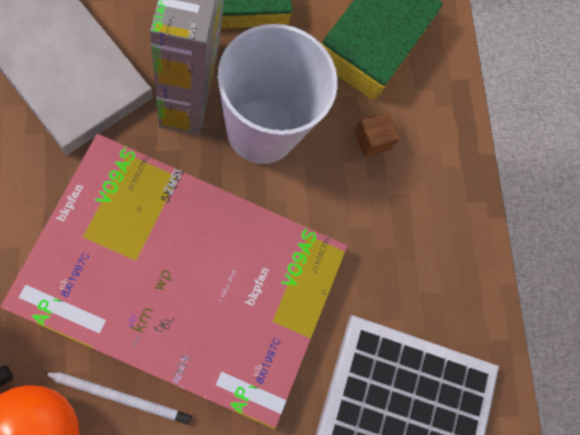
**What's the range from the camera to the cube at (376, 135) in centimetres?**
57.9cm

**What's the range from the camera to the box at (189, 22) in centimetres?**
42.3cm

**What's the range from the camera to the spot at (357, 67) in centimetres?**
58.4cm

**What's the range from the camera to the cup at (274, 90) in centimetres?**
58.0cm

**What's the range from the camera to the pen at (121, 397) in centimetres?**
51.5cm

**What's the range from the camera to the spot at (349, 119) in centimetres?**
60.9cm

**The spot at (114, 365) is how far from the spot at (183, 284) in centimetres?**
8.3cm

